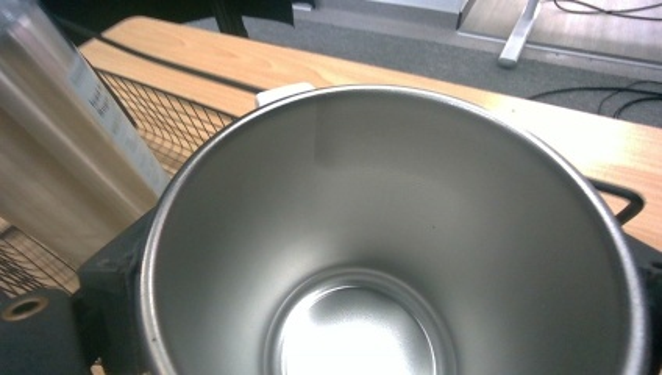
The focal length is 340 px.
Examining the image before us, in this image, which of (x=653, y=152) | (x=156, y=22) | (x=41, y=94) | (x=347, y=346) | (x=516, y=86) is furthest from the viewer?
(x=516, y=86)

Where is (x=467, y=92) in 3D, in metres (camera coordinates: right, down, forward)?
(0.136, -0.094, 0.337)

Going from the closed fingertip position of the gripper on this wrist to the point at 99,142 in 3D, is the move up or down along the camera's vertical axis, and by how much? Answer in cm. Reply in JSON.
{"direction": "up", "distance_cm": 3.1}

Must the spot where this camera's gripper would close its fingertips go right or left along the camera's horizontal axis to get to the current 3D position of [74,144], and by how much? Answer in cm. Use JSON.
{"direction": "left", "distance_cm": 14.3}

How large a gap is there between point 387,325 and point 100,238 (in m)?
0.20

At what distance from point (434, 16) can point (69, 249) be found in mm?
1730

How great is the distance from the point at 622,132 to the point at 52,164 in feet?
1.35

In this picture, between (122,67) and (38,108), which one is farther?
(122,67)

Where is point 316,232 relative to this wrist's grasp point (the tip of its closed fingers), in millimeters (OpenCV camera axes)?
(-14, 8, 1)

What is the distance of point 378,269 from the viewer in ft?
0.40

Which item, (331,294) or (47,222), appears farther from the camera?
(47,222)

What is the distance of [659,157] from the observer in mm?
268

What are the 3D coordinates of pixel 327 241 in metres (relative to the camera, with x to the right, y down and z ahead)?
(-0.001, 0.019, 0.117)

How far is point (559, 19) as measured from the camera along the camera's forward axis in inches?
62.72

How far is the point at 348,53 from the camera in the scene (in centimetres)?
159.5

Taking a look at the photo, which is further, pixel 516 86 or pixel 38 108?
pixel 516 86

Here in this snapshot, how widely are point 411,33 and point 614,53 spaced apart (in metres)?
0.85

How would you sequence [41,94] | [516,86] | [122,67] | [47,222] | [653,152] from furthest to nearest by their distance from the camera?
[516,86] > [122,67] > [653,152] > [47,222] > [41,94]

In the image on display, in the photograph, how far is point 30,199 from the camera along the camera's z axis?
181 mm

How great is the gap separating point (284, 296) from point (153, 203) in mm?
164

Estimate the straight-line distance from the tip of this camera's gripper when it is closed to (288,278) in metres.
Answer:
0.03

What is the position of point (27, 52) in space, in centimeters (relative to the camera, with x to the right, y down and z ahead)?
(-13.2, -5.9, 14.7)

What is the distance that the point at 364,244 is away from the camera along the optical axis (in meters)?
0.12

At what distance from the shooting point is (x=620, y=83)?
131.7cm

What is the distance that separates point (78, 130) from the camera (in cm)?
17.6

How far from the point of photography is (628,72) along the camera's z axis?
53.15 inches

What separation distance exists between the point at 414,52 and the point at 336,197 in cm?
162.7
